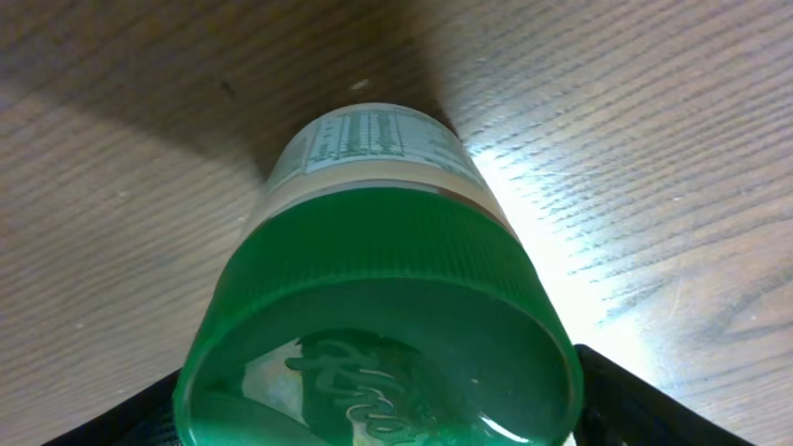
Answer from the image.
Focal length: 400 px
Prompt: Robot, is the cap located at [373, 311] under 0.9 in from your finger tips? (yes/no)
Response: No

